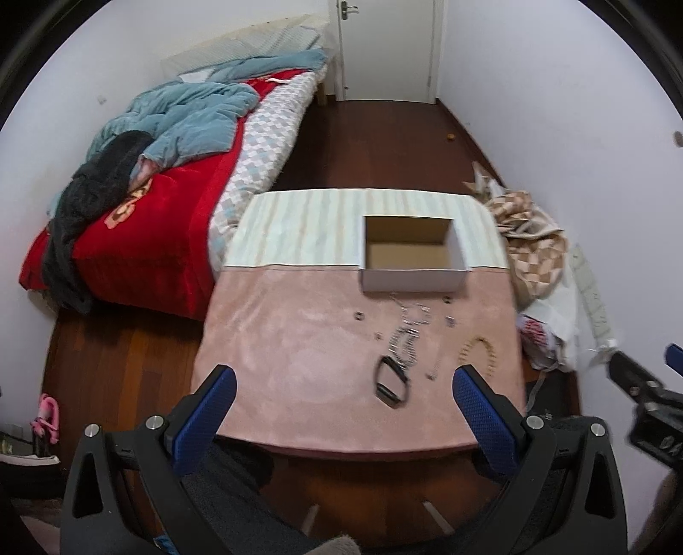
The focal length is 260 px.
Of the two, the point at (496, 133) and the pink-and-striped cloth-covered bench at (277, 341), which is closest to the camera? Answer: pink-and-striped cloth-covered bench at (277, 341)
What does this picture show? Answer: A bedroom seen from above two gripper jaws, with a cloth-covered table holding an open box, a black wristband and some jewelry, and an unmade bed with red and blue bedding behind it.
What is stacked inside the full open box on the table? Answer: Nothing
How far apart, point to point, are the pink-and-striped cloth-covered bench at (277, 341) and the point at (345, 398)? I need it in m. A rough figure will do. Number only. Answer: 0.15
